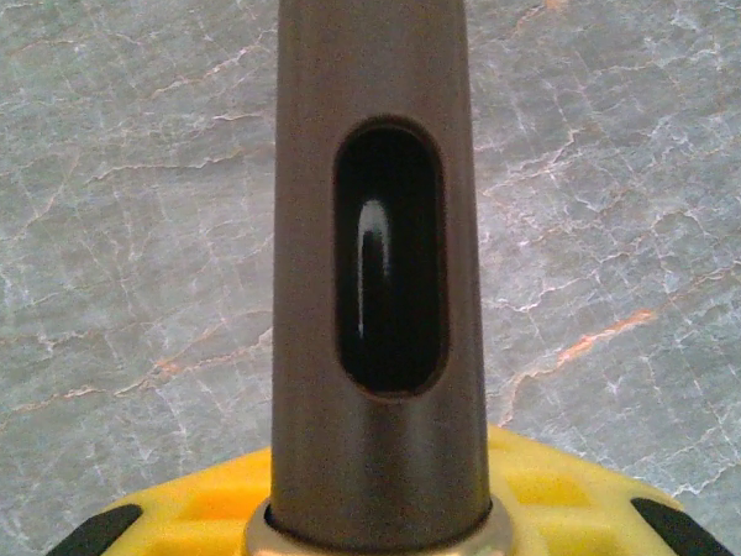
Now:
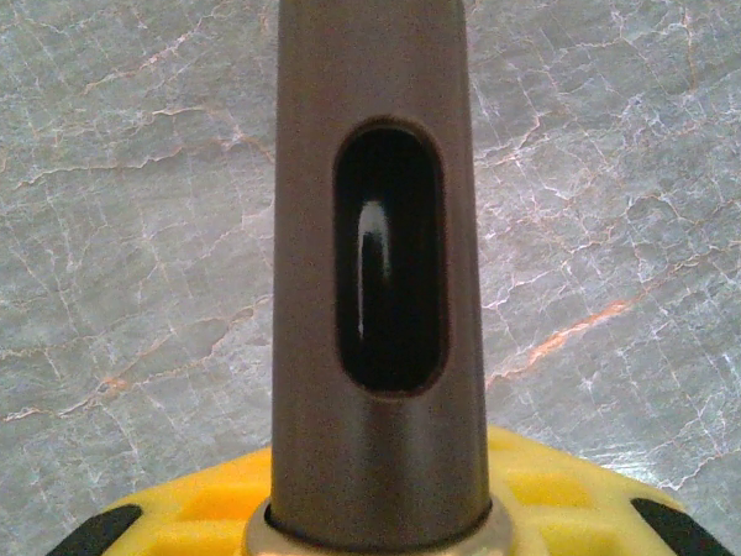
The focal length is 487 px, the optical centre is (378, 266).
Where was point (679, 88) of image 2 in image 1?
[707, 110]
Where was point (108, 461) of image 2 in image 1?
[158, 440]
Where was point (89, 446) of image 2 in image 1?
[141, 425]
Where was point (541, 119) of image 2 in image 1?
[575, 135]
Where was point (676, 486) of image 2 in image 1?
[696, 490]
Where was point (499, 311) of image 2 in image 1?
[530, 315]
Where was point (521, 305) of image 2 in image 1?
[551, 310]
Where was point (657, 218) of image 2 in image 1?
[684, 232]
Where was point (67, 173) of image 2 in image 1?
[133, 170]
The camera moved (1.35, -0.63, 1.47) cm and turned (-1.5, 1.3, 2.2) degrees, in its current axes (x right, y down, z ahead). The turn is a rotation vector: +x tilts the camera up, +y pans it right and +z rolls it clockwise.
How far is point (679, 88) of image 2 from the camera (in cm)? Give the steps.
Match in image 1: (707, 110)
Lens distortion: small
With the camera's turn undone = (707, 110) rotated by (1.5, -1.3, -2.2) degrees = (688, 86)
Disparity in x = 688 - 679 = 9 px, too small to triangulate
Depth ≈ 23.1 cm
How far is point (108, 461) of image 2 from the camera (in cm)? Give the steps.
Match in image 1: (158, 440)
Lens distortion: small
With the camera's turn undone = (158, 440) rotated by (1.5, -1.3, -2.2) degrees = (153, 436)
Disparity in x = 153 - 108 = 45 px
Pixels from centre = 153 - 378 = -225 px
Depth = (focal length × move right - pixels from centre × move ahead) / disparity = (487 × 1.35 - (-225) × 1.47) / 45 = (657.45 - (-330.75)) / 45 = 988.2 / 45 = 22.0 cm
